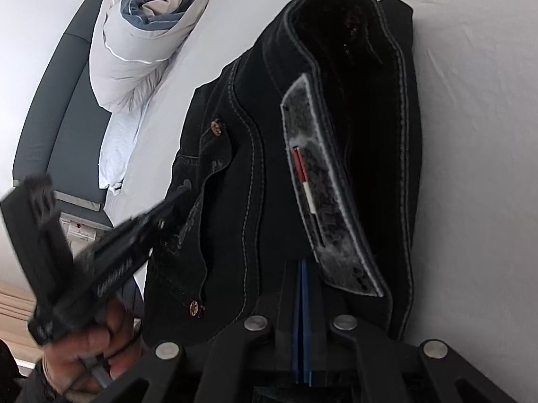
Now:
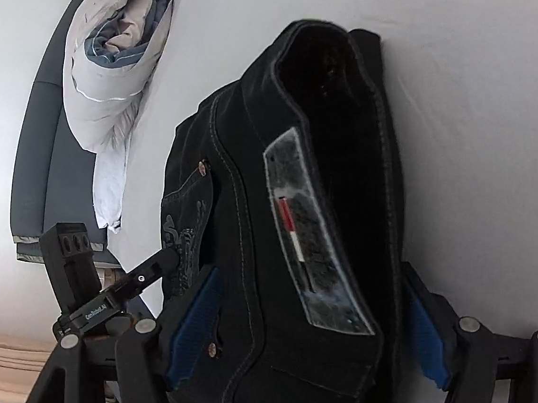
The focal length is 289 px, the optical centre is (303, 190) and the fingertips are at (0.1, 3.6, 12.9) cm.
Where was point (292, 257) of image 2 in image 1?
[305, 209]
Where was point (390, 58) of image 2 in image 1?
[423, 32]
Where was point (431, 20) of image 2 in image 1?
[468, 3]
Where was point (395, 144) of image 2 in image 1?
[415, 106]
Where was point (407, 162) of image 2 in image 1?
[428, 128]
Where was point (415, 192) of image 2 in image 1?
[434, 158]
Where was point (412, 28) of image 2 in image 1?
[449, 8]
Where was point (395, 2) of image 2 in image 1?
out of view
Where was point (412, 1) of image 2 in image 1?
out of view
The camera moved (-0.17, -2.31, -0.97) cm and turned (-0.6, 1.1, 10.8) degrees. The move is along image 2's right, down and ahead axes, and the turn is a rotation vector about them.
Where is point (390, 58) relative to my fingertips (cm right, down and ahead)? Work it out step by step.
Same point in image 1: (423, 32)
Lens distortion: too large to triangulate
Depth: about 12.6 cm
Right of the camera: about 4.3 cm
Down from the camera: about -6.5 cm
Offset = (right, down, depth) - fingertips = (4.3, -6.5, 12.6) - (0.1, 3.6, 12.9) = (4.2, -10.1, -0.3) cm
If I closed now, would that point be between the fingertips? no
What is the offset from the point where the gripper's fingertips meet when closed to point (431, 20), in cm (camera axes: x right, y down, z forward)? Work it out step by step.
Same point in image 1: (468, 3)
Lens distortion: too large to triangulate
Depth: about 10.9 cm
Right of the camera: about 6.1 cm
Down from the camera: about -8.0 cm
Offset = (right, down, depth) - fingertips = (6.1, -8.0, 10.9) - (0.1, 3.6, 12.9) = (6.0, -11.6, -2.0) cm
If I closed now, would that point be between the fingertips? no
